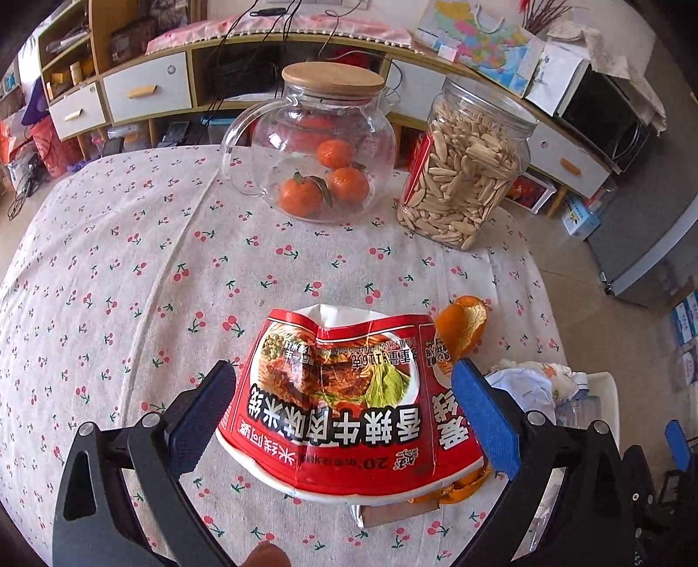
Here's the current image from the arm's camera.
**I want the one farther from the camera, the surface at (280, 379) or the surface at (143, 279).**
The surface at (143, 279).

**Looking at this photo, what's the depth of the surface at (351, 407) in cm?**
10.4 centimetres.

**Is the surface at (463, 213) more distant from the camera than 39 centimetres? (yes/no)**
No.

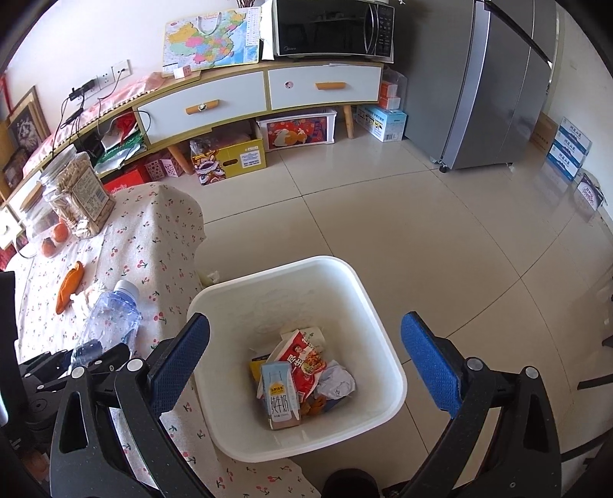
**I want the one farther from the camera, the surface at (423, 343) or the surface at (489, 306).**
The surface at (489, 306).

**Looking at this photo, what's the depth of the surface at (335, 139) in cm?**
101.9 centimetres.

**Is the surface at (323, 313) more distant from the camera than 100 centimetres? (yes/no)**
No.

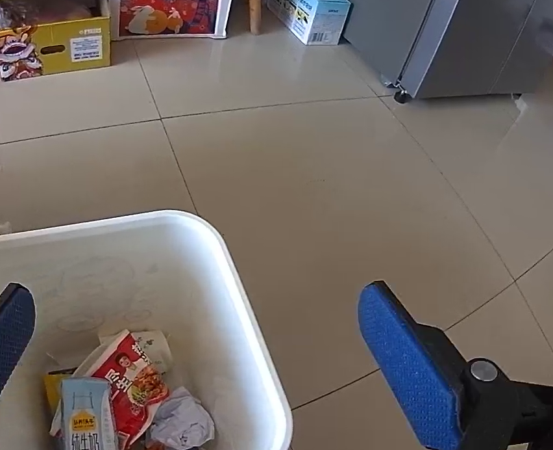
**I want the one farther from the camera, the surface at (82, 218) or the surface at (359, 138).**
The surface at (359, 138).

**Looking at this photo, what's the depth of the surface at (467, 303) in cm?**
69.3 centimetres.

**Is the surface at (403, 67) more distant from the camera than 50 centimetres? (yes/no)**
Yes.

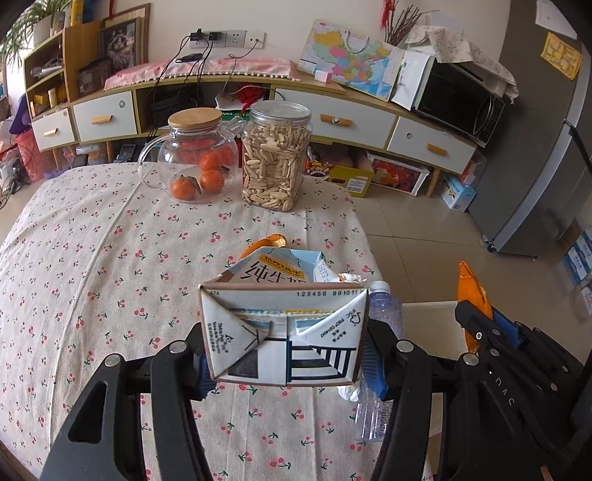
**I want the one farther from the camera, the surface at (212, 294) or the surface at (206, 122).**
The surface at (206, 122).

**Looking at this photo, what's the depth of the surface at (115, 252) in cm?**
25.8 centimetres.

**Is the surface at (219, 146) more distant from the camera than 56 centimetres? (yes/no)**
No.

